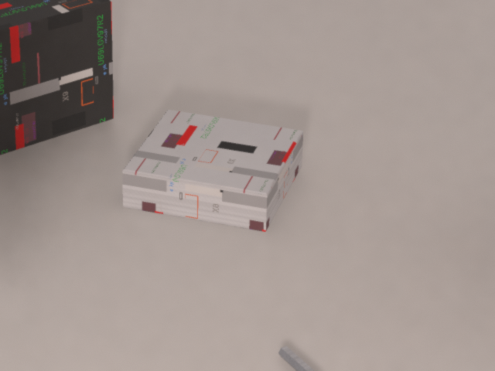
The distance of the spot at (242,165) from the box at (213,170) is about 1.7 cm.
Seen from the camera, of the spot at (121,27) and the spot at (480,365) the further one is the spot at (121,27).
The box at (213,170) lies at roughly 90.6 cm from the camera.
Relative to the camera, the spot at (82,59) sits at a depth of 97.3 cm.
The spot at (242,165) sits 91.2 cm from the camera.
